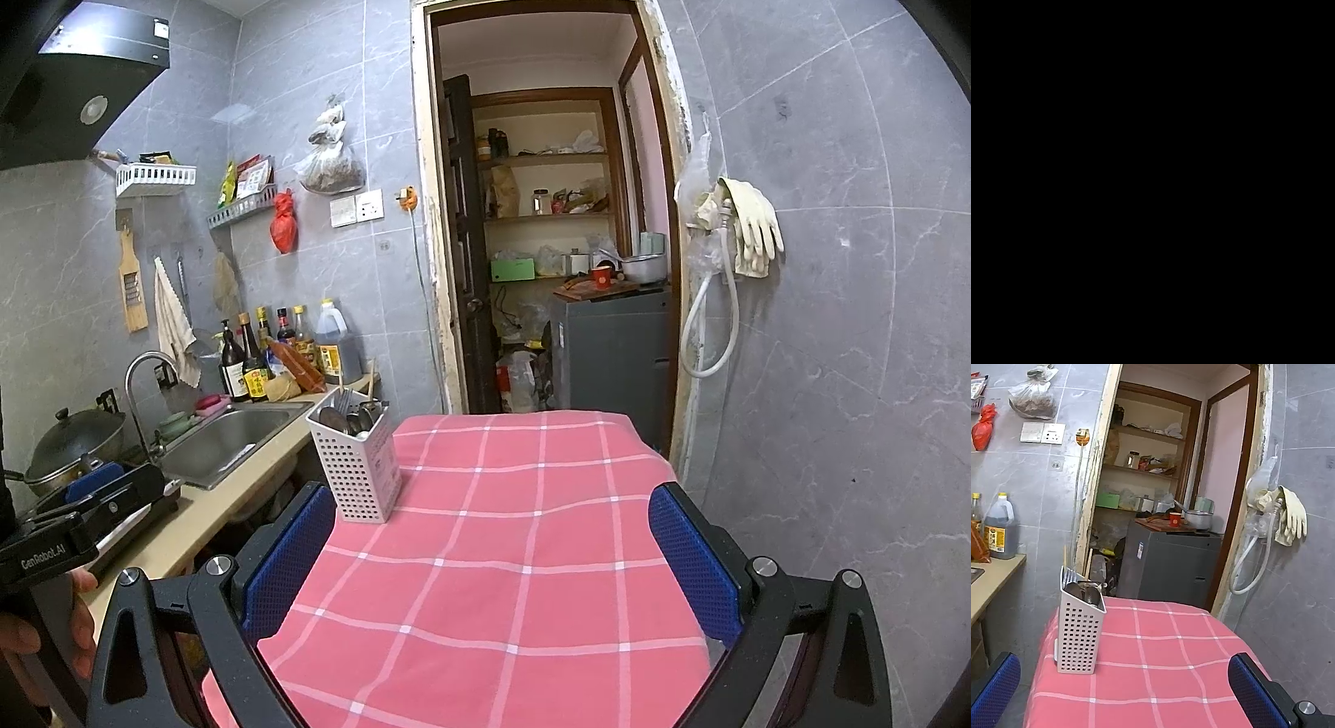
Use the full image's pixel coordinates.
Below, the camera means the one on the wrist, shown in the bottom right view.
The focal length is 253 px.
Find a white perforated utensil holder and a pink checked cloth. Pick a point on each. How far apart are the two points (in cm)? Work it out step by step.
White perforated utensil holder: at (1080, 633), depth: about 40.3 cm
Pink checked cloth: at (1161, 706), depth: about 38.3 cm
Gap in the image plane: about 18.2 cm
Depth gap = 40.3 - 38.3 = 2.0 cm
Distance = sqrt(gap in the image plane^2 + depth gap^2) = sqrt(18.2^2 + 2.0^2) = 18.3 cm
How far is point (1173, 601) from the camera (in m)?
1.570
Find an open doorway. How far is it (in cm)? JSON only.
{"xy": [1169, 493], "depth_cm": 210.6}
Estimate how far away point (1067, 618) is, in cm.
38.8
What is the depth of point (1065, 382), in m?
0.737
